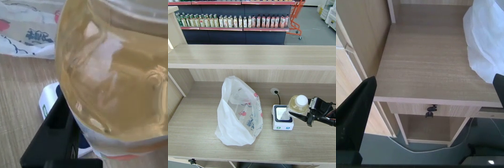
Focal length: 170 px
The estimated depth of the spot at x=27, y=17 from the camera is 33.7cm.
From the viewpoint of this photo, the spot at x=17, y=103 is 25.5cm away.
Relative to the camera, the spot at x=50, y=37 sits at a depth of 33.7cm.
The depth of the spot at x=52, y=121 is 9.4cm.
The spot at x=28, y=128 sits 24.3cm from the camera.
The camera sees the spot at x=1, y=109 at a depth of 24.7cm.
